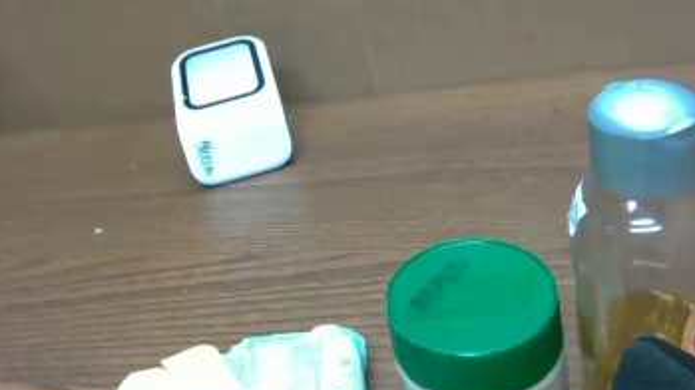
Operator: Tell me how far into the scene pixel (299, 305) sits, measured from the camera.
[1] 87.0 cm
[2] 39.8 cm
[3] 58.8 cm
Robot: [2]
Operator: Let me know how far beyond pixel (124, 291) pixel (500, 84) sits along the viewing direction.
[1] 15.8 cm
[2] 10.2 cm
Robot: [1]
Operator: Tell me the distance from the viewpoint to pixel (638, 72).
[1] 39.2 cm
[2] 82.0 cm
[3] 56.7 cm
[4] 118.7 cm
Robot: [3]
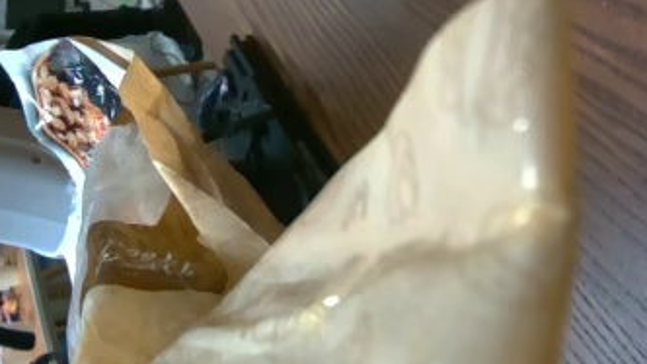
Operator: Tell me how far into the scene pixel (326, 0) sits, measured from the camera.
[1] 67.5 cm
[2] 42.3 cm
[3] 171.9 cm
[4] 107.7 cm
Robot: [2]
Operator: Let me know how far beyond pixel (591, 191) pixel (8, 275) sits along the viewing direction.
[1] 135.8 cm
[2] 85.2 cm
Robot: [1]
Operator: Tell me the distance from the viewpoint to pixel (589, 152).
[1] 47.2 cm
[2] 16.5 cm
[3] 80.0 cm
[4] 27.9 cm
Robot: [4]
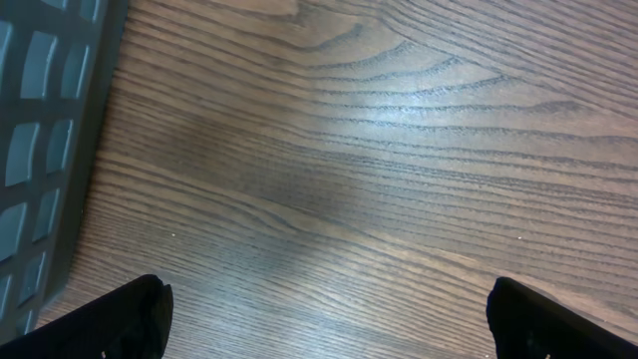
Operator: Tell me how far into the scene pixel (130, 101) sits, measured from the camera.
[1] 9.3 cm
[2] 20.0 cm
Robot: [2]
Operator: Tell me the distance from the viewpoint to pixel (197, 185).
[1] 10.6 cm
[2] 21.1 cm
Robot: [2]
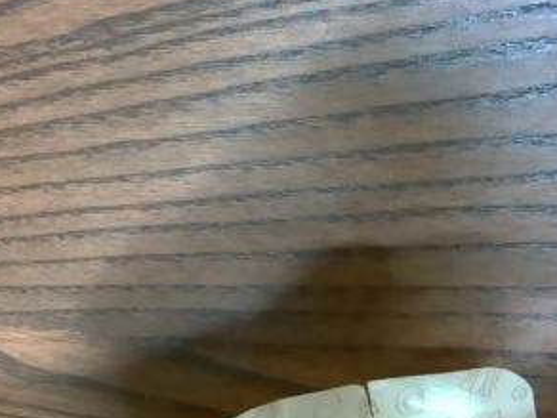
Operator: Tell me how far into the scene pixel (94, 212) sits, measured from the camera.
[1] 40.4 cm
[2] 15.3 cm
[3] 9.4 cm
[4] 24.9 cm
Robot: [2]
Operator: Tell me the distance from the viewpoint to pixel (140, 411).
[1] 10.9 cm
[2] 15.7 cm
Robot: [2]
